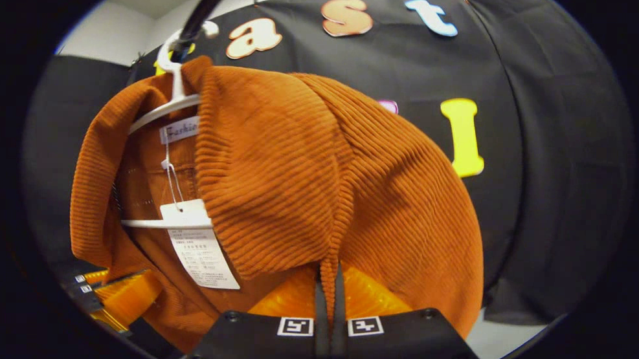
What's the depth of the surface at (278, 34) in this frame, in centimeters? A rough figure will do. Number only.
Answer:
63
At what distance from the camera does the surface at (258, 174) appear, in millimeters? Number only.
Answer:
95
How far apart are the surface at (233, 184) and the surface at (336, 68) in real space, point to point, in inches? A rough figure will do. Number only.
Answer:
27
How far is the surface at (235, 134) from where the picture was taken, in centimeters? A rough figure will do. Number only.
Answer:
10
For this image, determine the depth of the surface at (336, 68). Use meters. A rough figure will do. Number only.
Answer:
0.62
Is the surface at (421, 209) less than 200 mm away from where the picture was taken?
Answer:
yes
